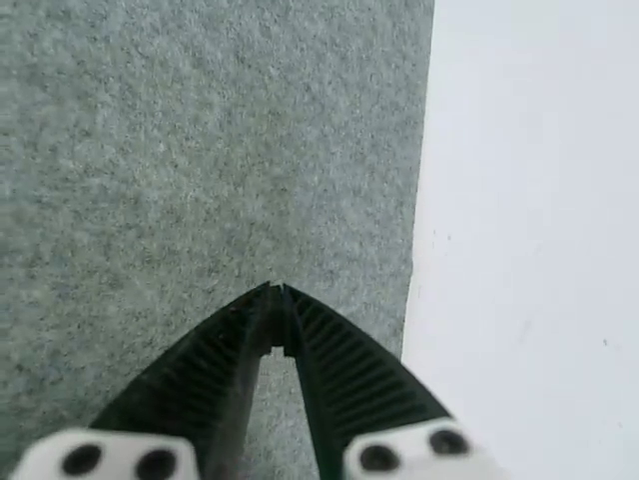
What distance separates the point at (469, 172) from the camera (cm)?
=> 43.1 centimeters
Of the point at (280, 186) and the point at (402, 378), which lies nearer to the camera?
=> the point at (402, 378)
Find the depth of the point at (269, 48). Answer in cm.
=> 30.7 centimeters
